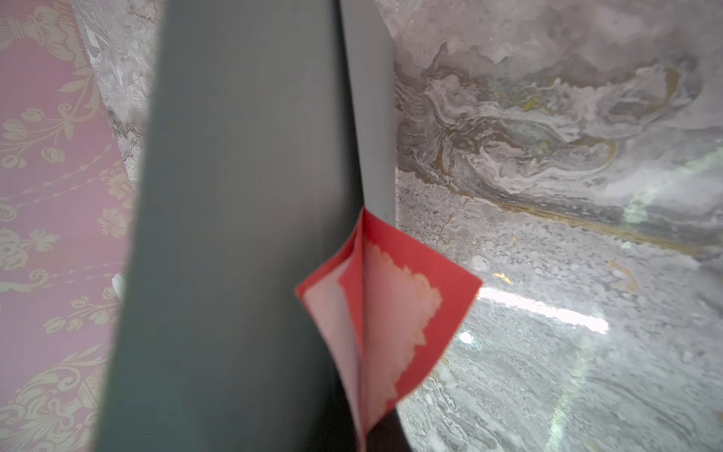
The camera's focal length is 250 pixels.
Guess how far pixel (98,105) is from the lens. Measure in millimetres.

428mm from the camera.

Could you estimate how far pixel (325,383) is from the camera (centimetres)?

It's about 7.6cm away.

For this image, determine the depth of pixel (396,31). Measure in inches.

The camera is 5.6in from pixel (396,31).

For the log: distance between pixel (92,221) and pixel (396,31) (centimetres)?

It comes to 58.2cm.

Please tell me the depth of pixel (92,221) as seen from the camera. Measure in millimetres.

The depth is 441mm.

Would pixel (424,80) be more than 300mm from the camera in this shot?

No.

